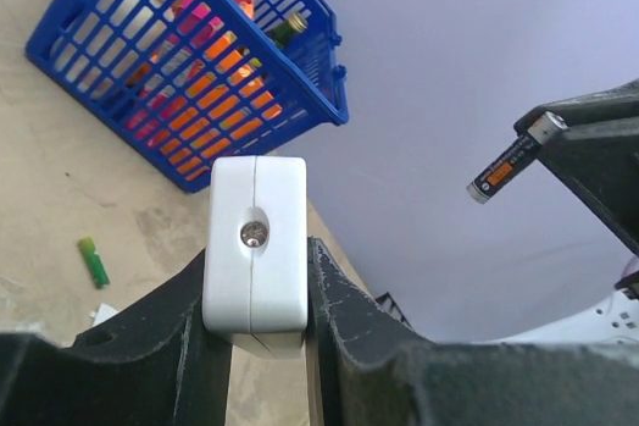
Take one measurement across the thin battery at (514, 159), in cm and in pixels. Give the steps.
Real size ~ 4.2 cm
Endpoints: (474, 198), (559, 116)
Size in the image = sqrt((559 - 474)**2 + (198 - 116)**2) = 118 px
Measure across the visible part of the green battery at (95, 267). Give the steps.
Real size ~ 4.3 cm
Endpoints: (83, 238), (103, 285)
Size in the image = sqrt((103 - 83)**2 + (285 - 238)**2) = 51 px
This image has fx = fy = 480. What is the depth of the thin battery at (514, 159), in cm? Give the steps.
Distance = focal length * real size / size in the image = 480 * 4.2 / 118 = 17.1 cm
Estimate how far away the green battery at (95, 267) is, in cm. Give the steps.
Distance = focal length * real size / size in the image = 480 * 4.3 / 51 = 40.5 cm
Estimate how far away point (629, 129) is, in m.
0.17
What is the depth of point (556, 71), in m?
0.68
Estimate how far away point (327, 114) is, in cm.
45.2
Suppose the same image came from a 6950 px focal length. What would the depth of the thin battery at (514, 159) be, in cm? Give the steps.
Distance = focal length * real size / size in the image = 6950 * 4.2 / 118 = 247.4 cm
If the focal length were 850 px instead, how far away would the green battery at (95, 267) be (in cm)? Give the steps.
Distance = focal length * real size / size in the image = 850 * 4.3 / 51 = 71.7 cm
